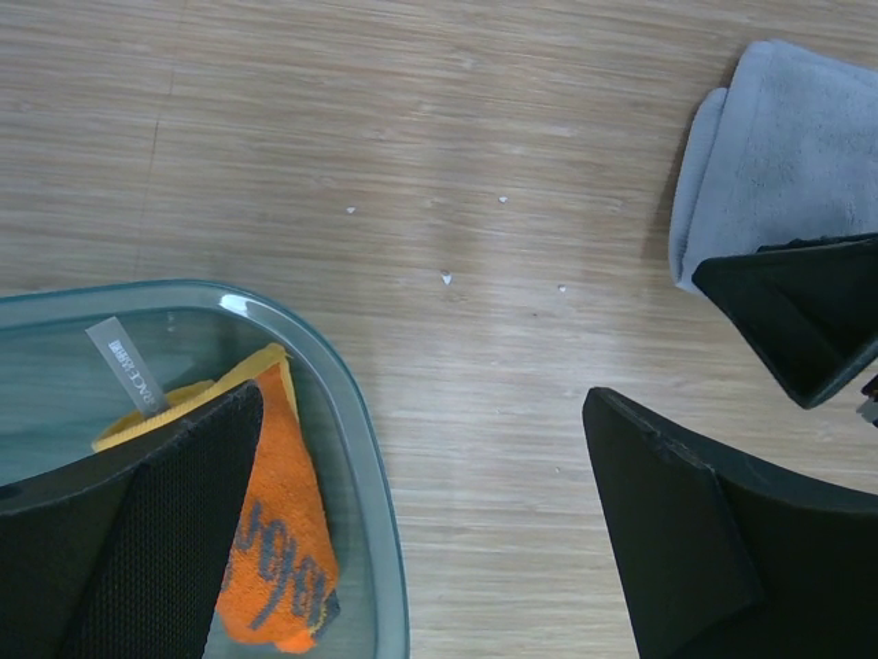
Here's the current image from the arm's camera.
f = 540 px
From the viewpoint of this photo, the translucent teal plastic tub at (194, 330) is 0.291m away.
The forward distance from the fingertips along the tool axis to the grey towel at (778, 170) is 0.175m.
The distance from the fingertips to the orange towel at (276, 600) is 0.172m.
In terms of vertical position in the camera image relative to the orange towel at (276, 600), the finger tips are further up.
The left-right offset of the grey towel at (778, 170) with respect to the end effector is 0.193m right.
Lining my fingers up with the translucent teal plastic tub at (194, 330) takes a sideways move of 0.129m left.
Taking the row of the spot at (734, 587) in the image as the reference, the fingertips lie above it.
